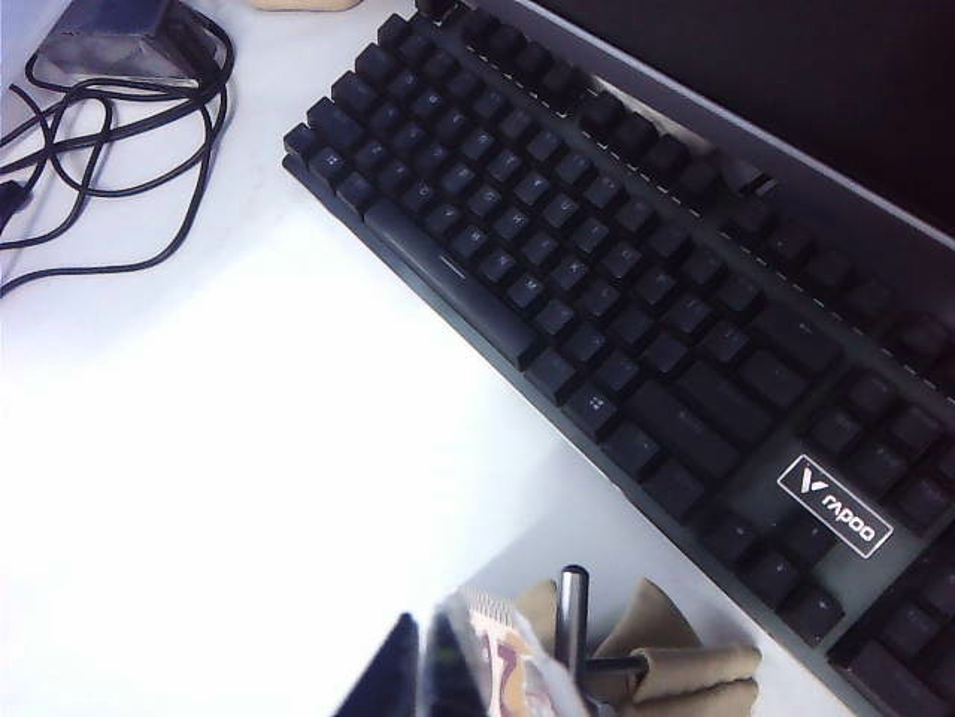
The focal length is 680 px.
Report the depth value at the white logo plate.
a) 42 centimeters b) 26 centimeters
Answer:
b
